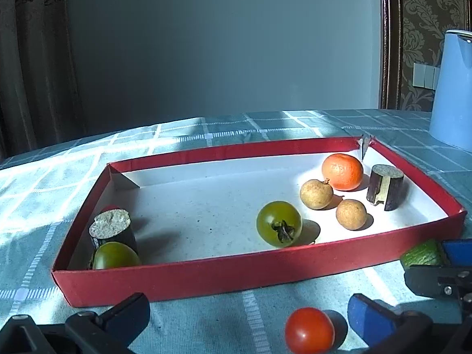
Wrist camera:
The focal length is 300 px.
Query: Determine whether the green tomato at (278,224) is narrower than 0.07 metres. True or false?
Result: true
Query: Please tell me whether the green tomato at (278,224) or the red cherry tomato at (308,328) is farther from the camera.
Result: the green tomato
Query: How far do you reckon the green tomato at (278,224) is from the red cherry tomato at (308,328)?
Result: 9 centimetres
